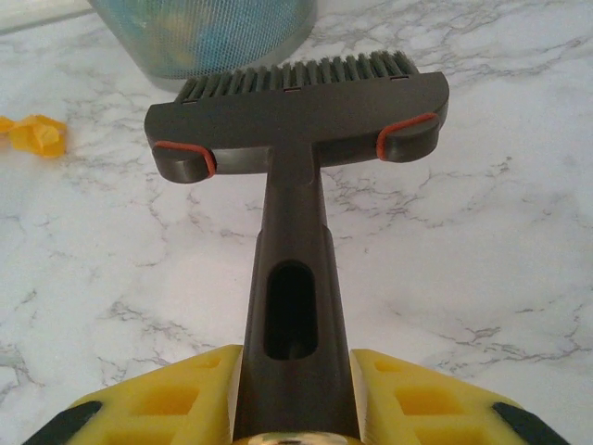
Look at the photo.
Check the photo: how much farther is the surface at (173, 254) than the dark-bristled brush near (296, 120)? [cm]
12.3
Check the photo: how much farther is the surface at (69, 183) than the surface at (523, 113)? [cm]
7.9
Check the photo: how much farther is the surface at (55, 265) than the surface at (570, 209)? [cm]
7.5
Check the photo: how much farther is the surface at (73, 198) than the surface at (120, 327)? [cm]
7.8
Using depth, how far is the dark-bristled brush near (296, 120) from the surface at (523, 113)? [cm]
20.8
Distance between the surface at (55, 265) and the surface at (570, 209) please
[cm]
38.4
